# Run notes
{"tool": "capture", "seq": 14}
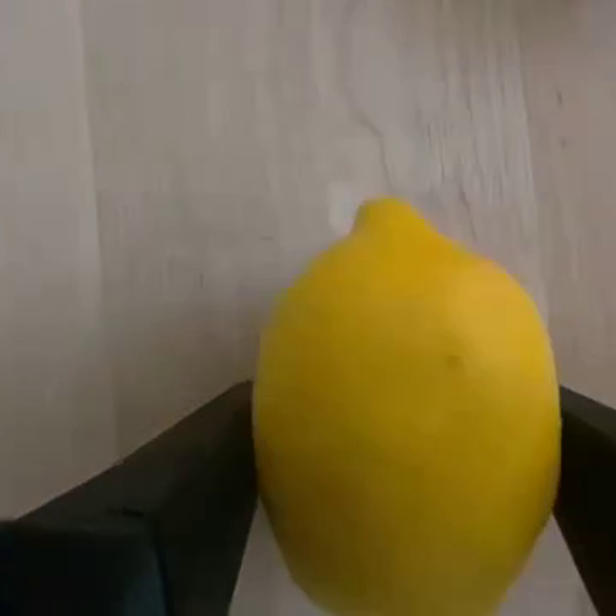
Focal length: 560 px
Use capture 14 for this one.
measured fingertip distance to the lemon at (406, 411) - 36 millimetres
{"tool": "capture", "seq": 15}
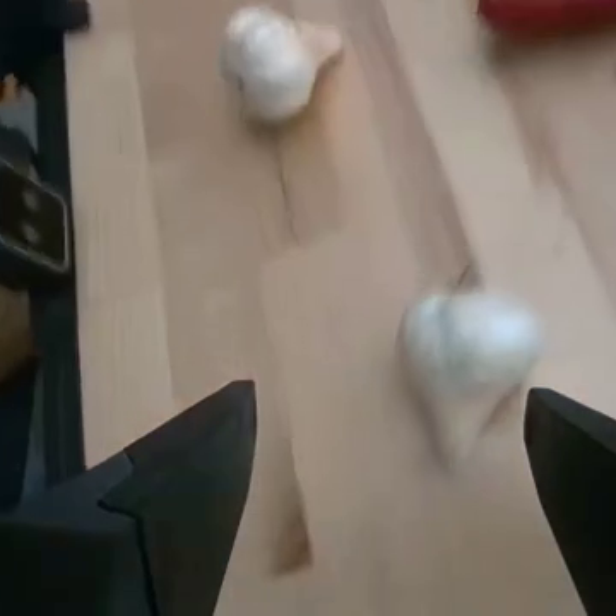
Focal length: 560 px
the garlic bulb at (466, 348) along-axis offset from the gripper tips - 69 millimetres
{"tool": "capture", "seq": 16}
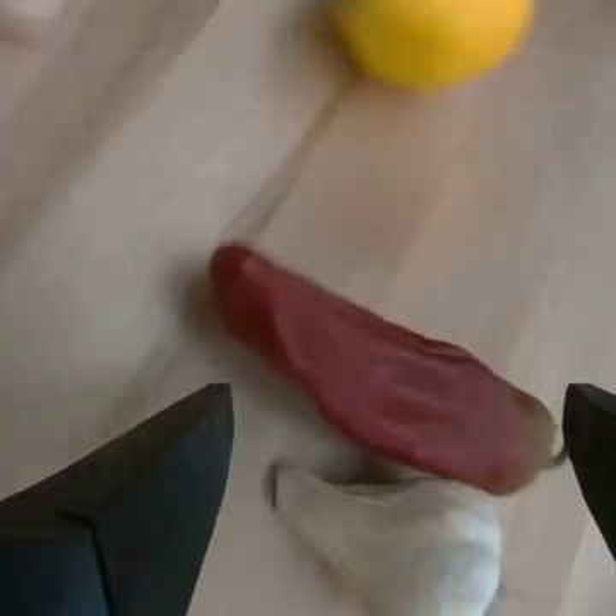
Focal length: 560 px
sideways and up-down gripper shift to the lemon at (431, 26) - right by 12 millimetres, then up by 75 millimetres
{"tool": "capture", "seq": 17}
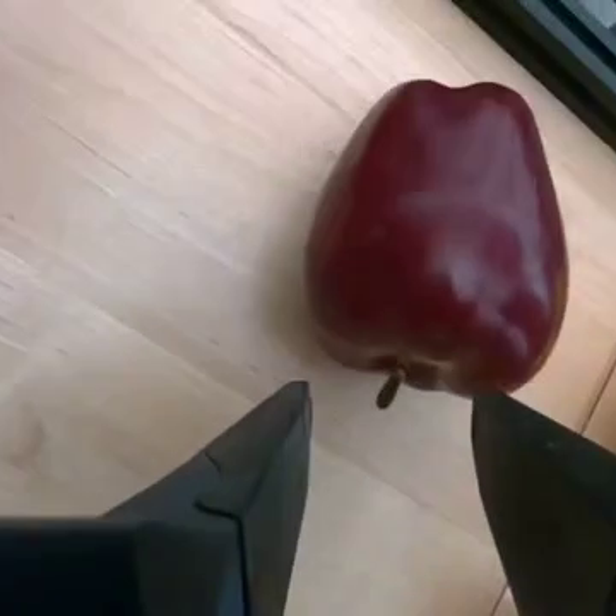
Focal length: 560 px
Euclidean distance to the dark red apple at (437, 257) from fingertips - 37 millimetres
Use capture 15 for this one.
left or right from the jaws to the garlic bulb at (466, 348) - right
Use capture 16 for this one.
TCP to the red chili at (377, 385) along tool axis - 34 millimetres
